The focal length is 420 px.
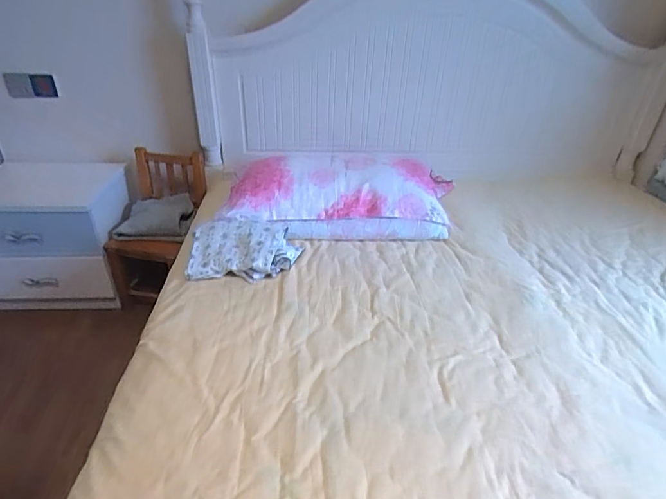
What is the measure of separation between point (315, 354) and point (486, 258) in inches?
23.98

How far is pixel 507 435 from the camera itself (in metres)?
0.76

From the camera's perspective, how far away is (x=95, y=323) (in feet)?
5.35

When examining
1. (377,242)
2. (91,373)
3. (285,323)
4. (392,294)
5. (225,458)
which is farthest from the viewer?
(91,373)

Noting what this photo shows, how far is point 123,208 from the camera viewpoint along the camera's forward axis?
5.507 feet

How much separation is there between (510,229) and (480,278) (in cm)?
39.4

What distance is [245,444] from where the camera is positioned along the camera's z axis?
2.390 feet

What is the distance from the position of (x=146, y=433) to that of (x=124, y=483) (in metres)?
0.09

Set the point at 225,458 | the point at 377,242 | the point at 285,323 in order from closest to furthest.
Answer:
the point at 225,458
the point at 285,323
the point at 377,242

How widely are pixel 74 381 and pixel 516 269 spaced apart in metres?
1.52

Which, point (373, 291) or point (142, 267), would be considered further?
point (142, 267)

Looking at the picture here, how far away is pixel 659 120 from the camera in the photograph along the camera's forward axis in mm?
1678

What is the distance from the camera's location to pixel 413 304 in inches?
42.55

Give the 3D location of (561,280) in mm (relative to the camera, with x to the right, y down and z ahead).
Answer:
(646, 88, 1181)

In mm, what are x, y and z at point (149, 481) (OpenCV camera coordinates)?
(-297, 375, 676)

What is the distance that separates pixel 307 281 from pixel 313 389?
370 millimetres

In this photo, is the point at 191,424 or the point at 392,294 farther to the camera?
the point at 392,294

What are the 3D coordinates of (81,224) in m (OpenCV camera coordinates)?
(-0.880, -0.089, 1.463)

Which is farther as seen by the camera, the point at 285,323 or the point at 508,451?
the point at 285,323

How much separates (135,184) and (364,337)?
1208mm

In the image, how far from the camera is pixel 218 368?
2.856ft

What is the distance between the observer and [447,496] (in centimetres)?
65.8

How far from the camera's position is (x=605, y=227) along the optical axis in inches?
57.29
